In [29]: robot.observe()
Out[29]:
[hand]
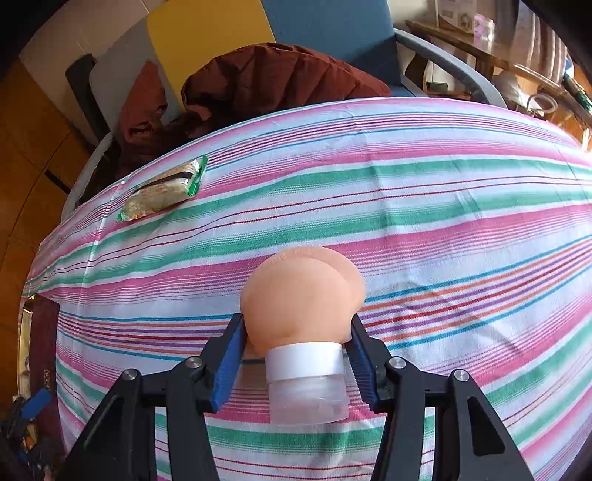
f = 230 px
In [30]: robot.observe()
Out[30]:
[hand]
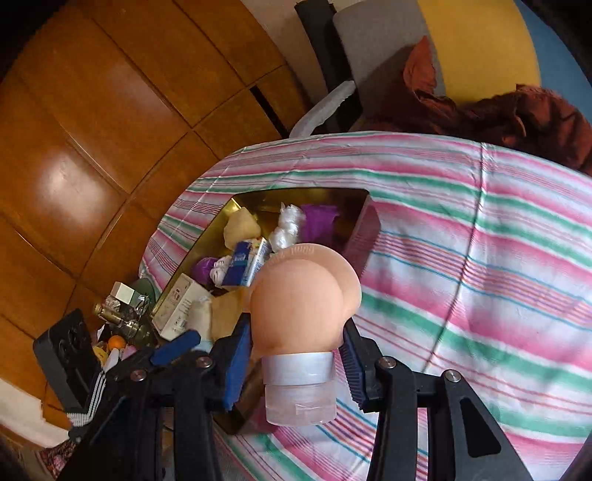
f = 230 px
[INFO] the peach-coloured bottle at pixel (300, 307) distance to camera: 9.7 centimeters
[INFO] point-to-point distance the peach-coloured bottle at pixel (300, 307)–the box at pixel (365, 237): 14.7 centimeters
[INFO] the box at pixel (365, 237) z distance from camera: 22.0 centimeters
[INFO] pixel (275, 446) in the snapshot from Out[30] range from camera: 16.4 centimeters
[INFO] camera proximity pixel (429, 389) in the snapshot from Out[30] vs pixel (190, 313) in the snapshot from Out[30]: Pixel (429, 389) in the snapshot from Out[30]
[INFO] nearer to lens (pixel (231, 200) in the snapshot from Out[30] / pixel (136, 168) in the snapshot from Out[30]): Pixel (231, 200) in the snapshot from Out[30]
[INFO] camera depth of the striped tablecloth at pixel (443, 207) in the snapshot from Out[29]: 13.7 centimeters
